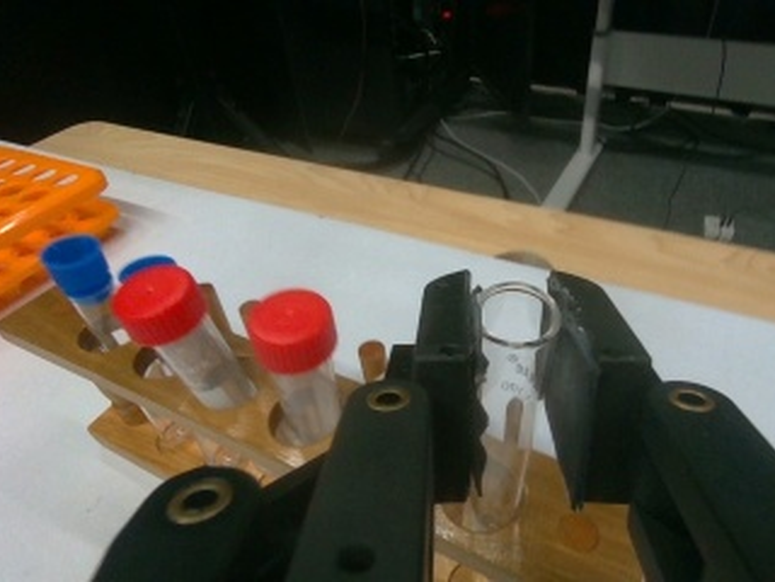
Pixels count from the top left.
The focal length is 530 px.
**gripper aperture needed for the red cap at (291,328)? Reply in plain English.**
Looks like 0.8 in.

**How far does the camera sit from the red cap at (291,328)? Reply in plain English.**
I'd estimate 5.0 in.

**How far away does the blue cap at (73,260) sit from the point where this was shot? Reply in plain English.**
It's about 6.4 in away.

